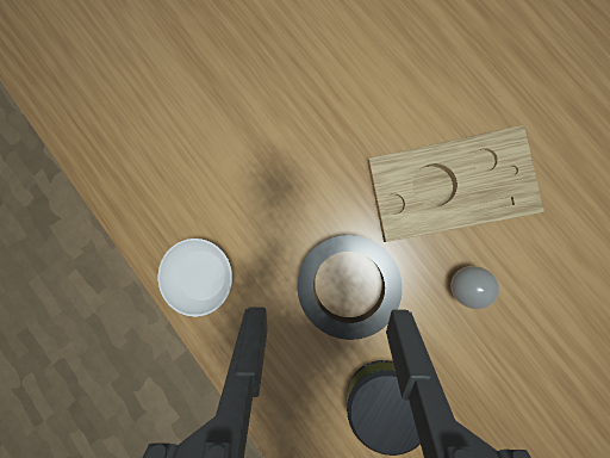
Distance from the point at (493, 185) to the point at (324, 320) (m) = 0.227
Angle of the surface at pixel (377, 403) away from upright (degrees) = 90
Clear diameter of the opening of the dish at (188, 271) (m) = 0.084
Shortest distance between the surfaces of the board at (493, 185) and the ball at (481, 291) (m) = 0.040
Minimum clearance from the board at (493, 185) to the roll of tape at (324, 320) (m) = 0.007
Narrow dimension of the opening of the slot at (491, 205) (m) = 0.009
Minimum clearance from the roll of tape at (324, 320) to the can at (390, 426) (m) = 0.033
